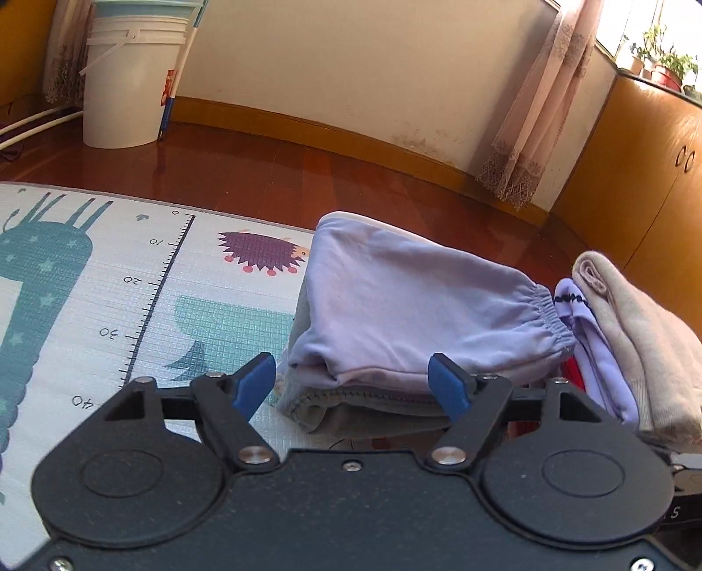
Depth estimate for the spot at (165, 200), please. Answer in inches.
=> around 21.9 inches
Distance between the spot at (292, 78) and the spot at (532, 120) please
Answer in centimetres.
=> around 85.5 centimetres
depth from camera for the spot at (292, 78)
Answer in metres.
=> around 0.939 metres
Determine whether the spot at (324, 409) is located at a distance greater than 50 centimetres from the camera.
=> no
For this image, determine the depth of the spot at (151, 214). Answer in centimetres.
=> around 49.8 centimetres
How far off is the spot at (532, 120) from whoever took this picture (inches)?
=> around 37.1 inches
